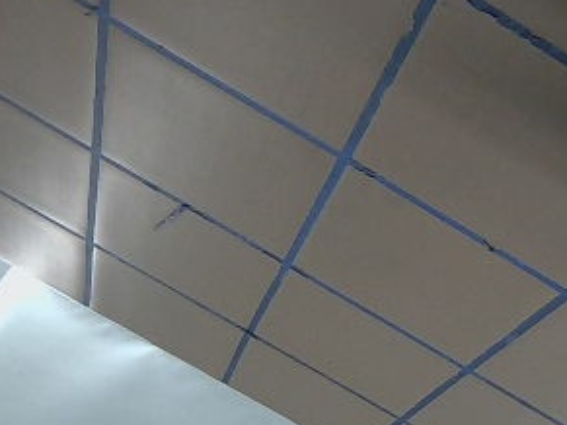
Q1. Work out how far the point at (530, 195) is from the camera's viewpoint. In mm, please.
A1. 724 mm.

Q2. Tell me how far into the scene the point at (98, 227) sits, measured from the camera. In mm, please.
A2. 1162 mm.

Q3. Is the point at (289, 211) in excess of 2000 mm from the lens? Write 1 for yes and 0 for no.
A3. 0

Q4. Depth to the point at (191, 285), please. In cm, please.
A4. 117.9 cm.

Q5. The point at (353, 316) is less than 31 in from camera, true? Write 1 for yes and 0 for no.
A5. 0

